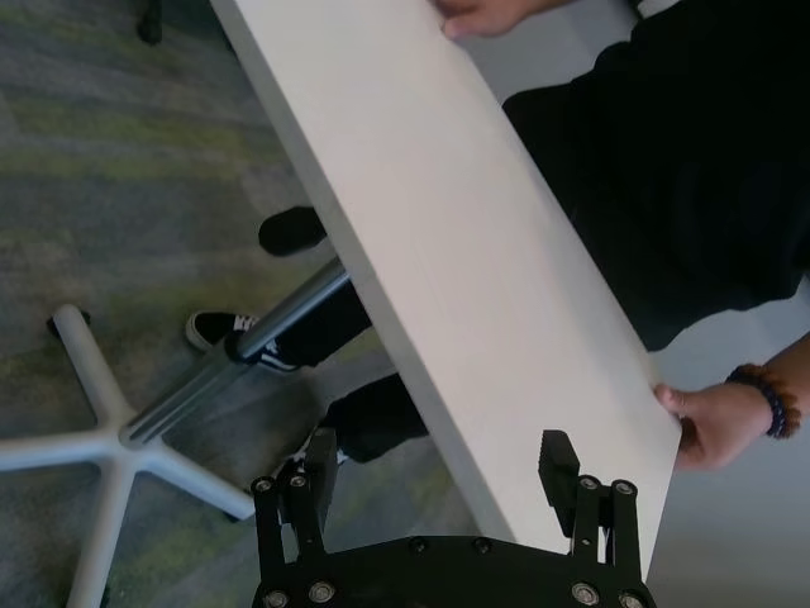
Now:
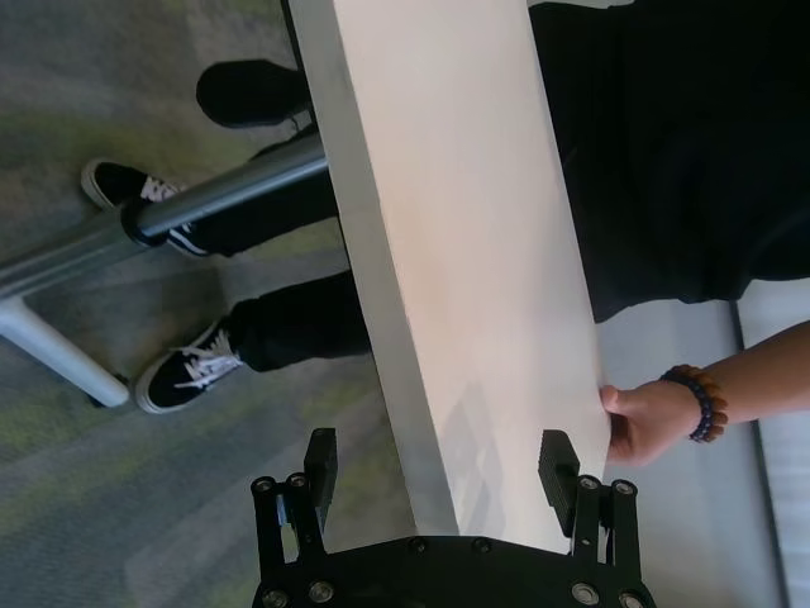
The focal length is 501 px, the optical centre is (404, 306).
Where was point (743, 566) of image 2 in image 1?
out of view
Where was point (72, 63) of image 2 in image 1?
[164, 245]
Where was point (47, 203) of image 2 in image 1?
[165, 358]
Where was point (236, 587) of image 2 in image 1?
out of view
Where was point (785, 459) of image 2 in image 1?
out of view
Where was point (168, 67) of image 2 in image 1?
[234, 224]
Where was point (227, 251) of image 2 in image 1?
[311, 362]
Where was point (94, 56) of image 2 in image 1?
[178, 234]
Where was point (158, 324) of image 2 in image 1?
[269, 439]
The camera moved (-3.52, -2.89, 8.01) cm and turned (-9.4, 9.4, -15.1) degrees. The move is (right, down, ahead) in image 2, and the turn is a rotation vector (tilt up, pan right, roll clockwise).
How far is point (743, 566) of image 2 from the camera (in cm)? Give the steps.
Same point in image 1: out of view, so can't triangulate
Depth by eye ≈ 124.8 cm
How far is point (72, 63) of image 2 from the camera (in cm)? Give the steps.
Same point in image 1: (164, 245)
Lens distortion: small
Without the rotation = (164, 245) rotated by (9.4, -9.4, 15.1) degrees = (80, 67)
Shift in x = 80 − 72 = 8 px, too small to triangulate
Depth by eye ≈ 89.4 cm
